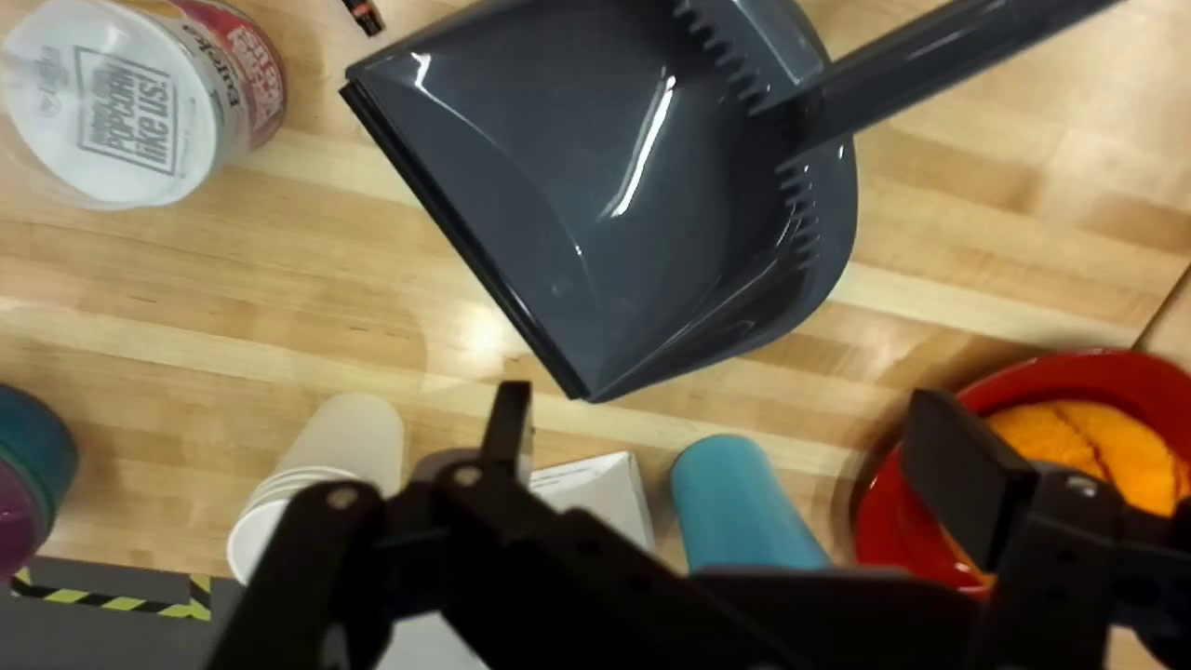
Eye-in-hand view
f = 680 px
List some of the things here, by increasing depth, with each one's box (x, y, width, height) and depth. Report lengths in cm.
gray dustpan: [343, 0, 769, 401], 37.6 cm
blue cup: [0, 384, 79, 143], 39.0 cm
white paper cup: [271, 394, 134, 104], 39.2 cm
blue cup: [671, 436, 159, 136], 39.4 cm
orange cloth: [987, 401, 204, 116], 43.1 cm
red bowl: [856, 350, 335, 245], 49.3 cm

